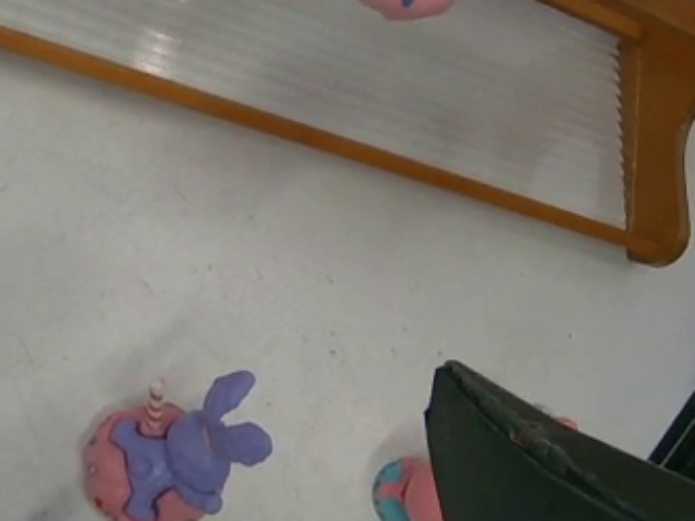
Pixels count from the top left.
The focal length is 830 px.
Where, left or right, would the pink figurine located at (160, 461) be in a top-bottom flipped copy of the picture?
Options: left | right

left

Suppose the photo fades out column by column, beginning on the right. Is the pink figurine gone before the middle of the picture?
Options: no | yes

no

